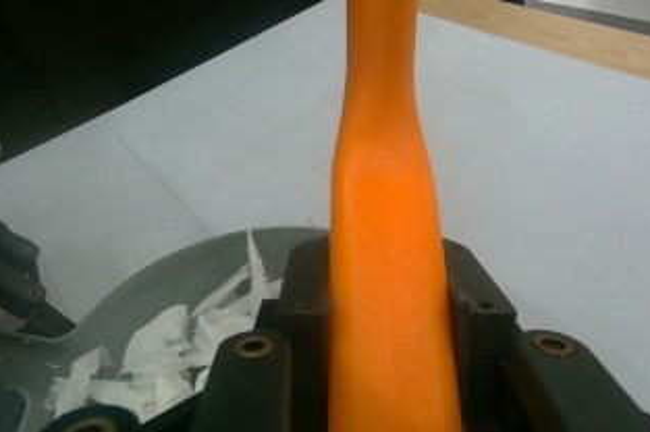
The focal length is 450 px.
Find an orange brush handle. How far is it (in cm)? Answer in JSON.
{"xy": [395, 424], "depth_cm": 7.2}
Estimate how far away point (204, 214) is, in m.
0.296
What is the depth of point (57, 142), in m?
0.381
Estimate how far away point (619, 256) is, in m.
0.229
